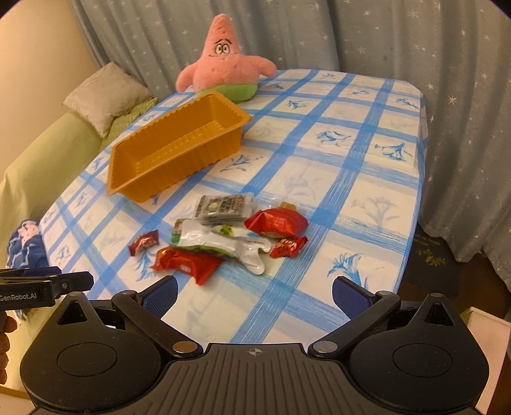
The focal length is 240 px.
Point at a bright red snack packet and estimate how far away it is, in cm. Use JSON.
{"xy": [275, 222], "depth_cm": 25.9}
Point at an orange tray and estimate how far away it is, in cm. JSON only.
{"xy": [199, 133], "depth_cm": 50.2}
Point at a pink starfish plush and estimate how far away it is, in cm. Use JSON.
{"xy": [222, 68], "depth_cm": 46.5}
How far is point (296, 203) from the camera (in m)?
0.313
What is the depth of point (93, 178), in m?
0.531
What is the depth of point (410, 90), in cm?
45.8
